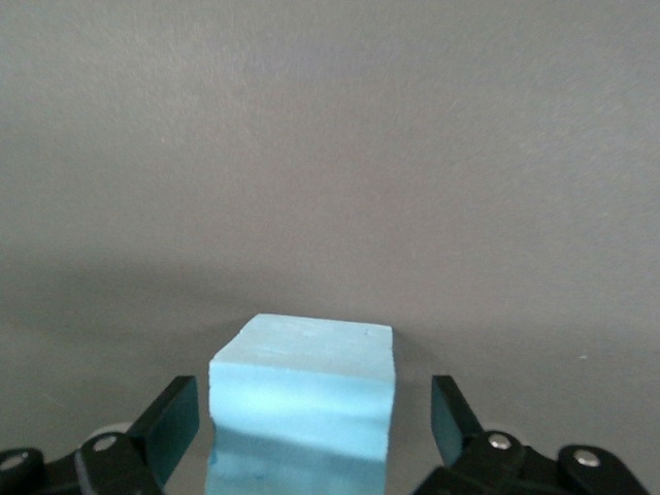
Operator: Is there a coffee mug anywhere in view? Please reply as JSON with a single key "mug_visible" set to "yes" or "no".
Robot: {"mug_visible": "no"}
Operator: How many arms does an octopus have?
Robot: An octopus has eight arms.
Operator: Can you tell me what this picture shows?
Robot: A light blue block sits on a plain grey surface between the two black fingers of a gripper.
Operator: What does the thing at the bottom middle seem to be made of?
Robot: It looks like it's made of foam.
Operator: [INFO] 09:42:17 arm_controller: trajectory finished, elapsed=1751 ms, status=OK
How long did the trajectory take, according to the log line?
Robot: 1751 ms
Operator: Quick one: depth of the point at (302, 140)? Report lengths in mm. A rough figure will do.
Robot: 174 mm.
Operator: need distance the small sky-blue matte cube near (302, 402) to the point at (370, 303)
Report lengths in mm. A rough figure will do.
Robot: 64 mm.
